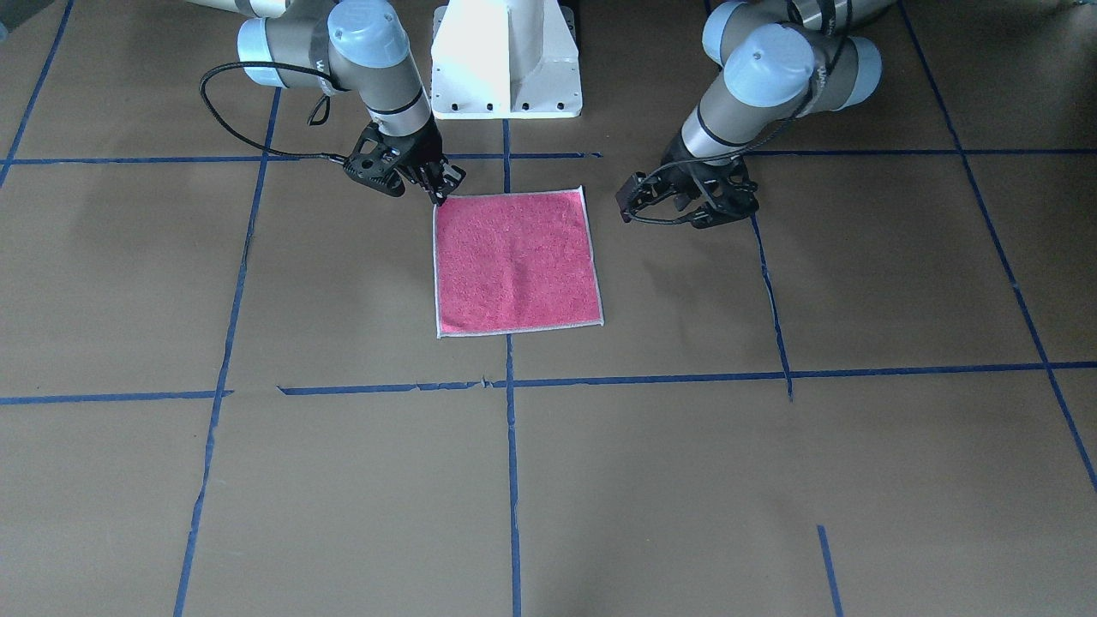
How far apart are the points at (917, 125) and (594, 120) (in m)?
0.586
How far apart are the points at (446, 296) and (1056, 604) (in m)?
0.900
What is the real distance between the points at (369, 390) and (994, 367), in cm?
91.5
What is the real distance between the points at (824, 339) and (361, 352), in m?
0.682
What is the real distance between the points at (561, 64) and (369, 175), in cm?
49.6
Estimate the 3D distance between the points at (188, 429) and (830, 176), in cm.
106.0
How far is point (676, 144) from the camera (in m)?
0.715
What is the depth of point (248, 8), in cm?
75.5
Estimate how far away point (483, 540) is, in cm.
75.2
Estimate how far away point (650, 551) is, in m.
0.754
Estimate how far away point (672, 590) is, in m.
0.736
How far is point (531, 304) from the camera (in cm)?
88.4
